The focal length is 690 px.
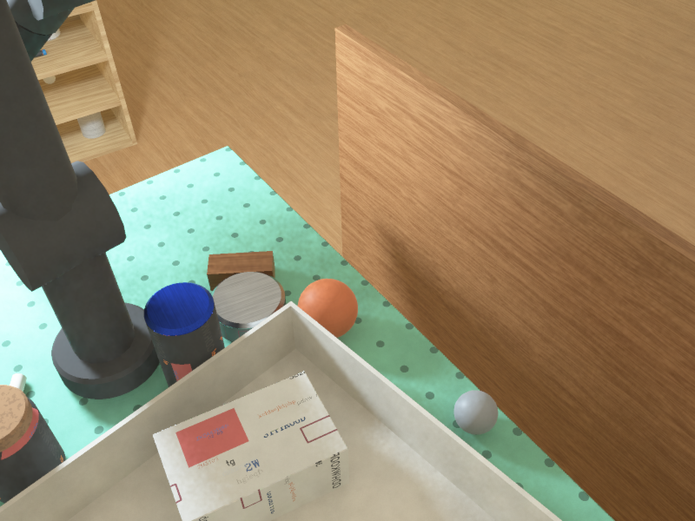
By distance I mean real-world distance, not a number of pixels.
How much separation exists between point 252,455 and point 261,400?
0.183 ft

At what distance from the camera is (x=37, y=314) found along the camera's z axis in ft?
2.654

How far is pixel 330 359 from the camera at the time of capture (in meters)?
0.709

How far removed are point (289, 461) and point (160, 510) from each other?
140 millimetres

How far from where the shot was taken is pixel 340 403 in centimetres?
71.3

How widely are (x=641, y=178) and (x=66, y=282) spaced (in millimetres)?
1982

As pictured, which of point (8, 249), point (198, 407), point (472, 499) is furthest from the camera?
point (198, 407)

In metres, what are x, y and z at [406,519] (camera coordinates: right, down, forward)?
(0.053, 0.234, 0.626)

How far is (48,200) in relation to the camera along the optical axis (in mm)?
568

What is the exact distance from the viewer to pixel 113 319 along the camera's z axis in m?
0.689

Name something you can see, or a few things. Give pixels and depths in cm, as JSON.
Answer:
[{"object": "block", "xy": [238, 265], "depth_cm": 81.9}, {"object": "box", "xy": [254, 455], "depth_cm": 60.3}, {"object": "ball", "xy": [330, 305], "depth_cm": 73.1}]

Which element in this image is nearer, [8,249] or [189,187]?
[8,249]

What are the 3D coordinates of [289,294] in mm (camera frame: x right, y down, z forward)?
(-69, 41, 824)

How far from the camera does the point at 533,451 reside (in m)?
0.674

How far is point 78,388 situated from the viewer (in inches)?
28.01

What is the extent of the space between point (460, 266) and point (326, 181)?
1220 mm

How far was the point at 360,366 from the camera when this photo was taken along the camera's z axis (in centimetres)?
66.5

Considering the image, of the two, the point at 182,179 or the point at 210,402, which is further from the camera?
the point at 182,179
